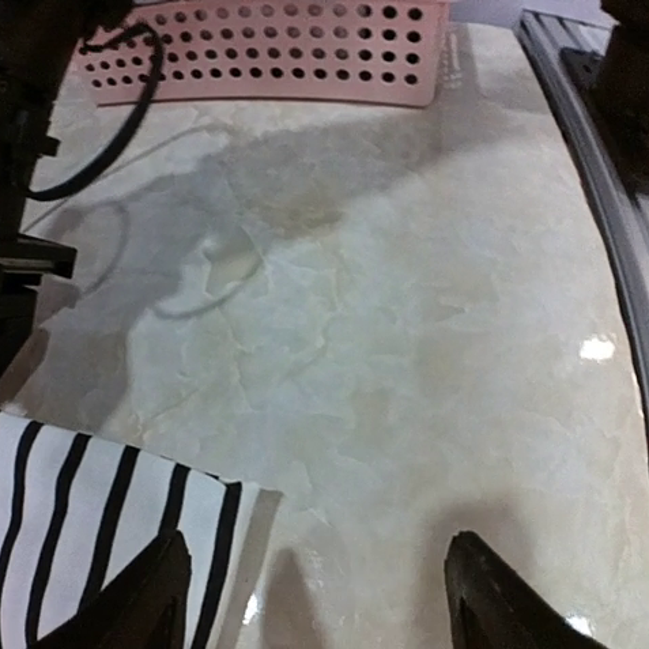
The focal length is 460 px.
**Question:** Suppose the robot wants the black-and-white striped garment located at [34, 513] dead centre in its view. Should it rotate the camera right or left?
**Answer:** left

**Question:** Suppose two grippers wait at opposite side edges of the image. Which one, left or right, has the longer reach to the black-and-white striped garment located at [34, 513]?
**Answer:** right

